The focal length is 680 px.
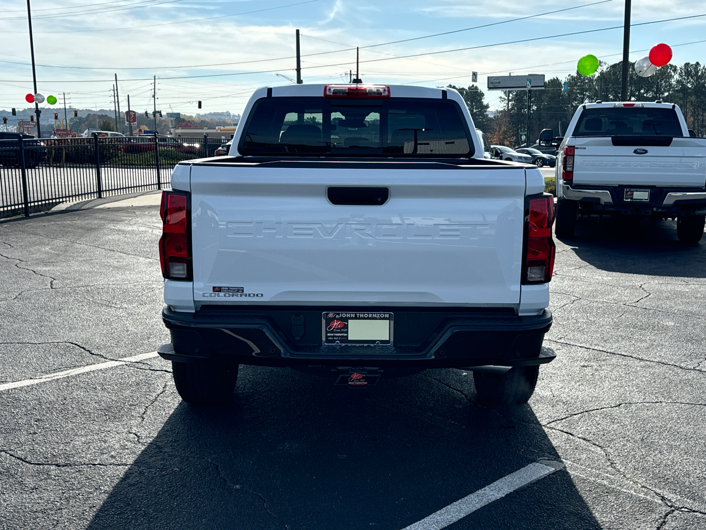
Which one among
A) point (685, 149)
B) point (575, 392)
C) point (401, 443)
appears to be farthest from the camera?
point (685, 149)

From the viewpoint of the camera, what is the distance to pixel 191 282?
3.54 metres

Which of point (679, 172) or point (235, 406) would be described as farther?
point (679, 172)

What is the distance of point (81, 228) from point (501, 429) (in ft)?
36.4

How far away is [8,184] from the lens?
620 inches

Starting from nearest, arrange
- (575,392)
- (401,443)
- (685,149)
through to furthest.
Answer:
1. (401,443)
2. (575,392)
3. (685,149)

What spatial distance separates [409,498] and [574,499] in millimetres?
808

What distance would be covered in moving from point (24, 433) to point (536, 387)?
3.41m

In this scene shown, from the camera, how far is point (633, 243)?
38.8ft

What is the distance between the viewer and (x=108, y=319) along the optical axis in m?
6.71

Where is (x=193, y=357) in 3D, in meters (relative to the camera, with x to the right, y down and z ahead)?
(-0.85, 0.49, 3.63)

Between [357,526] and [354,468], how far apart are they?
606mm

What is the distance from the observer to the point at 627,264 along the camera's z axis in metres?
9.80

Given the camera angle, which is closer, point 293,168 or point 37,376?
point 293,168

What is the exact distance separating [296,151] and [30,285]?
15.6 ft

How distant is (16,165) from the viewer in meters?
15.2

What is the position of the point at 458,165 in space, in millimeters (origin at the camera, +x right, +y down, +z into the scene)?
(575, -542, 3717)

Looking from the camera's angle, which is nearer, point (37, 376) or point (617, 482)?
point (617, 482)

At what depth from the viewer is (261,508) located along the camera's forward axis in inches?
128

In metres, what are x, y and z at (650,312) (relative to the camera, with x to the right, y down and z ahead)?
(3.08, 0.50, 7.07)

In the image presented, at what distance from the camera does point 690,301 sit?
7555 millimetres

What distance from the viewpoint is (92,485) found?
11.3ft

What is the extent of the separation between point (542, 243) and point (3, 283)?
7194 mm
